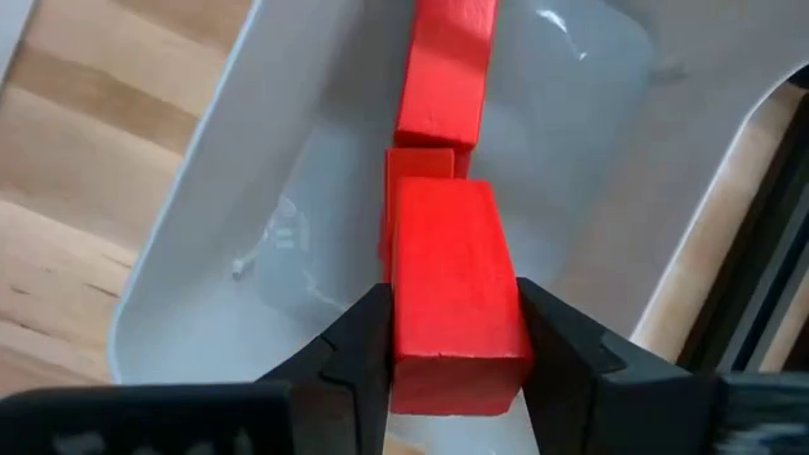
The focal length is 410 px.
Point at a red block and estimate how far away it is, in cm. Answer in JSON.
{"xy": [462, 345], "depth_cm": 8.2}
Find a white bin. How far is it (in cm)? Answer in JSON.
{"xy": [630, 80], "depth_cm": 17.7}
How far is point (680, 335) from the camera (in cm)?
19.5
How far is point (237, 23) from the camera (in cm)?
16.2
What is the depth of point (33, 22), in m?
0.154
